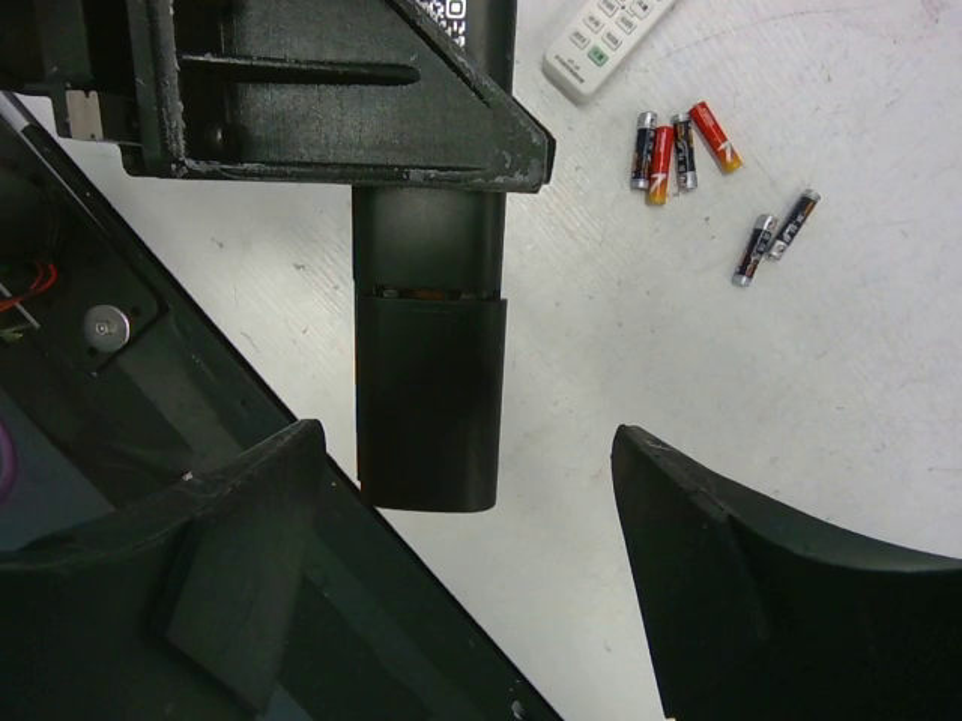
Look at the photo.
Operator: What's the distance to the small white remote from the camera position? Tell me briefly.
Robot: 31.6 centimetres, roughly.
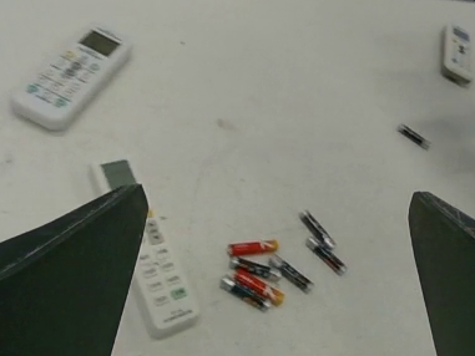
Operator: What's the distance to the white remote control at pixel (74, 76) from the camera position? Tell me briefly.
Robot: 42.9 centimetres, roughly.
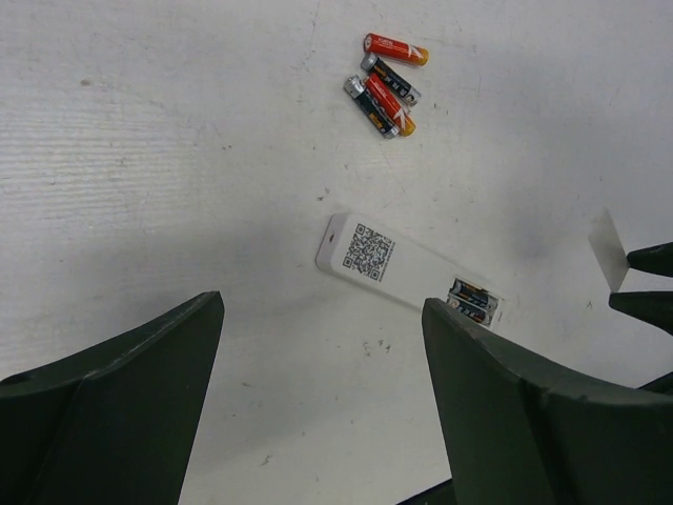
Operator: What's the distance to the white remote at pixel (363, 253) from the camera position? Tell me briefly.
Robot: 23.2 centimetres, roughly.
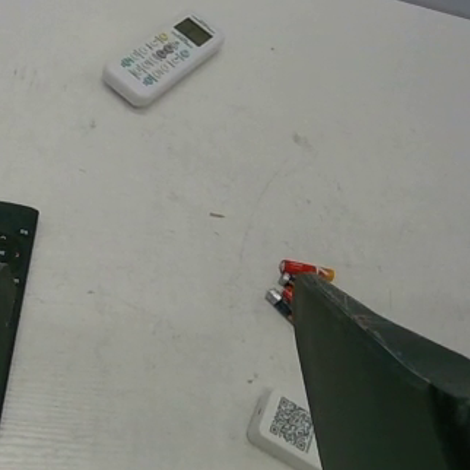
Operator: What's the distance to the black remote at pixel (5, 232) from the camera position? Tell me briefly.
Robot: 38.0 centimetres, roughly.
